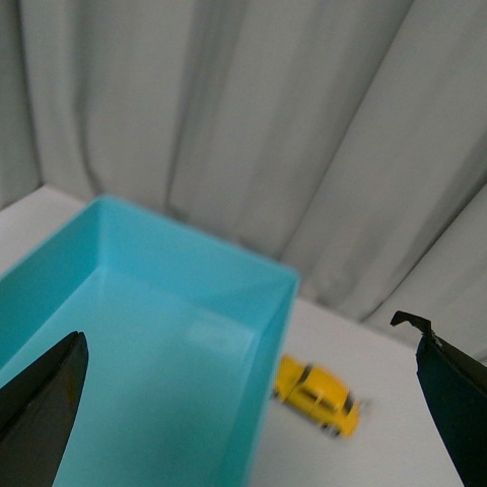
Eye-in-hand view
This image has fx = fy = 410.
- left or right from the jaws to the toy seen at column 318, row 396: Right
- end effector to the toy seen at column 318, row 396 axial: 195 millimeters
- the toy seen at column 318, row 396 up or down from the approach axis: Down
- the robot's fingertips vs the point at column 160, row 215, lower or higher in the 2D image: Lower
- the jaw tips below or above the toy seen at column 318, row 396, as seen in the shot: Above
